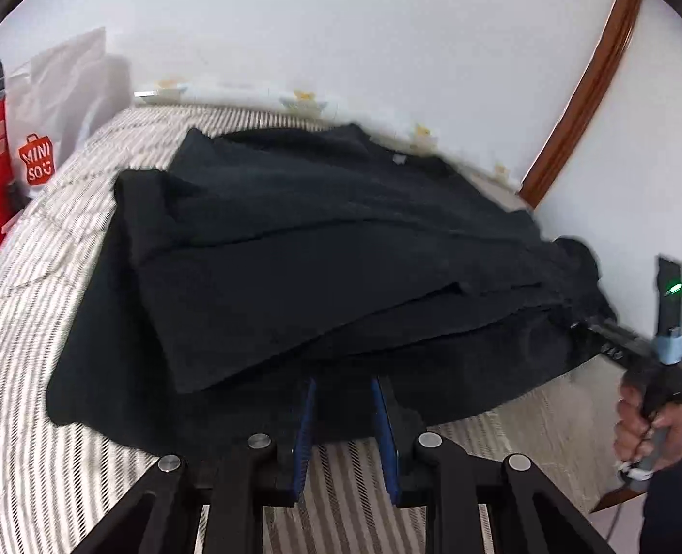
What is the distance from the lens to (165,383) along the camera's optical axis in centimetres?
11.2

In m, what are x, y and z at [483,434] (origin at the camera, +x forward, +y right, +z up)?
(0.160, 0.094, -0.102)

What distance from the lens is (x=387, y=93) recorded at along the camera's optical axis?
1.574 ft

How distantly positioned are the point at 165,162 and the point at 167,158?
11mm

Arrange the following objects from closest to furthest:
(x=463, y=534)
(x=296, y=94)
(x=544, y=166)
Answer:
(x=463, y=534), (x=296, y=94), (x=544, y=166)

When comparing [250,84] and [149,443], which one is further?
[250,84]

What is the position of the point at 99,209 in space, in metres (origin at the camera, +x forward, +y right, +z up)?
(0.186, -0.203, 0.063)

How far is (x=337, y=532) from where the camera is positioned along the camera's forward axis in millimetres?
99

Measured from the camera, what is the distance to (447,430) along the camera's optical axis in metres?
0.16

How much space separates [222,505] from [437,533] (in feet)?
0.15

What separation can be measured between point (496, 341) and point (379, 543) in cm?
15.7

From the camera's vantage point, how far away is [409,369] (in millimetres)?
159

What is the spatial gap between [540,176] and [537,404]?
69.6 centimetres

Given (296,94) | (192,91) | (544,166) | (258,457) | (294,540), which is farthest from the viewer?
(544,166)

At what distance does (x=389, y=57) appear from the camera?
43.2cm

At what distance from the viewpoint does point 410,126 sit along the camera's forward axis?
0.52 meters

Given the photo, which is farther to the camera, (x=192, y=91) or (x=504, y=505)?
(x=192, y=91)

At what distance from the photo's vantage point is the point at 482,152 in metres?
0.59

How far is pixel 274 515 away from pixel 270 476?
6.7 centimetres

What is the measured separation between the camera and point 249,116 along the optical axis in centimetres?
41.1

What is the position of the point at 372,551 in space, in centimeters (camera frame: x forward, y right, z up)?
(9.5, 1.5, -12.8)

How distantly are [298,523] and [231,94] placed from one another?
536mm

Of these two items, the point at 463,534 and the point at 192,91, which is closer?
the point at 463,534
